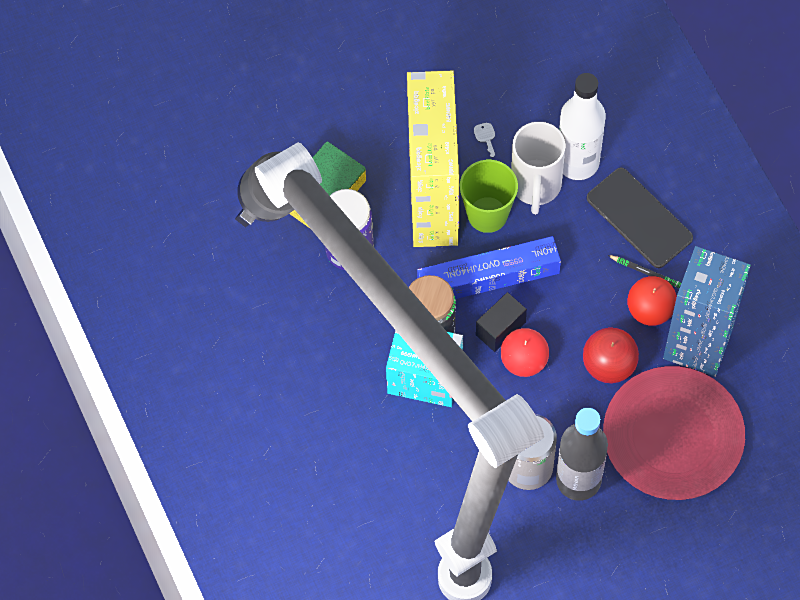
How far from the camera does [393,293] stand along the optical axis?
2624 mm

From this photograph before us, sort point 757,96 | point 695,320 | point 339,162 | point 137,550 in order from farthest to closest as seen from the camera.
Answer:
point 757,96, point 137,550, point 339,162, point 695,320

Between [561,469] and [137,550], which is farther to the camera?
[137,550]

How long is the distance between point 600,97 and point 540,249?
27.3 cm

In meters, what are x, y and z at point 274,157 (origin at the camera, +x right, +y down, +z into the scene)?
(-0.143, -0.162, 2.795)

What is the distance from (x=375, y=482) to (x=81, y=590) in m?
0.784

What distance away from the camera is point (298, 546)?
3.212 meters

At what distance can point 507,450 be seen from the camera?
2.473 metres

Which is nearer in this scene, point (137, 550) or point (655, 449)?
point (655, 449)

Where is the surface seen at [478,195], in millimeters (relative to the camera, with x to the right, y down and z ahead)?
(108, -144, 3388)

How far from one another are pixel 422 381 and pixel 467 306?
0.551 ft

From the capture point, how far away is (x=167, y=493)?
3.244 m

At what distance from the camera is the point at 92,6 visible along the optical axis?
353.1cm

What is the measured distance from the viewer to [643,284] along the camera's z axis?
328.6cm

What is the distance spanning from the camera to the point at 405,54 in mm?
3491

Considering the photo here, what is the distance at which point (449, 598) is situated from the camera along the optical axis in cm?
317.1

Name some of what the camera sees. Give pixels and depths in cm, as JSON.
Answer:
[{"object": "plate", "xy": [674, 433], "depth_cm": 325.9}, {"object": "bottle", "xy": [582, 457], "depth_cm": 308.9}]

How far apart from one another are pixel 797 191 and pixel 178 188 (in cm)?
117.7
